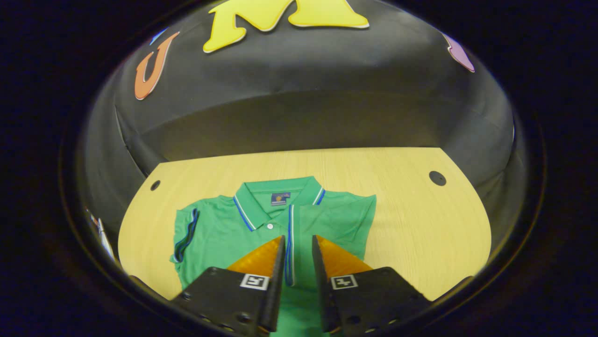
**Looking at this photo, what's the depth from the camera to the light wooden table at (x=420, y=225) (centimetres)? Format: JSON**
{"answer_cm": 18.5}

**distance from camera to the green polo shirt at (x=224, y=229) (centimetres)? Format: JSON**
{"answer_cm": 21.7}

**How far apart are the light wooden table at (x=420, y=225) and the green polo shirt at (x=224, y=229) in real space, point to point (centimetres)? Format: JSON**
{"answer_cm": 34.8}

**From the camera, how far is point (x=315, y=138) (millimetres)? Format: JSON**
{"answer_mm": 352}

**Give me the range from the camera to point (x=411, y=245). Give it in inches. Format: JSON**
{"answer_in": 6.4}

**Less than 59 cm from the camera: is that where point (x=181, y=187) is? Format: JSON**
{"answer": true}

